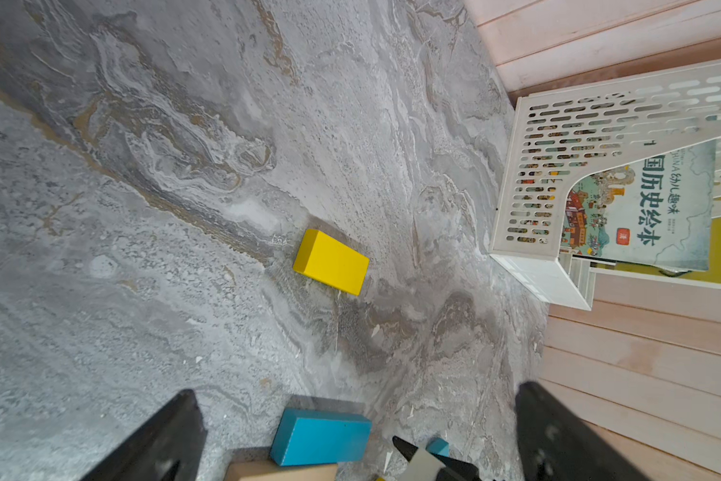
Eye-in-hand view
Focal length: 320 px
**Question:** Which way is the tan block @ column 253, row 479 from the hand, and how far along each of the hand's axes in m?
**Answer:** 0.065 m left, 0.141 m down and 0.048 m forward, gripper frame.

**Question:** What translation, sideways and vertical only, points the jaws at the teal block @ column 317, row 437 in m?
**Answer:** 0.030 m left and 0.153 m down, roughly.

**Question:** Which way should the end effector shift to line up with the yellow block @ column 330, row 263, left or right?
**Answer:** Left, I think.

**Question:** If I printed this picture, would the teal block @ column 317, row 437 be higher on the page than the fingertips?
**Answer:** No.

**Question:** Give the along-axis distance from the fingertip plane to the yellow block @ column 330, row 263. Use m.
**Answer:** Around 0.133 m forward.

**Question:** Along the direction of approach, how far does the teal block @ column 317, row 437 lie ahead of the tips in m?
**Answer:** 0.079 m more.

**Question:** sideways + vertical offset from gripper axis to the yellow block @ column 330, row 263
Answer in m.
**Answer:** The in-plane displacement from the gripper axis to the yellow block @ column 330, row 263 amounts to 0.020 m left and 0.047 m down.

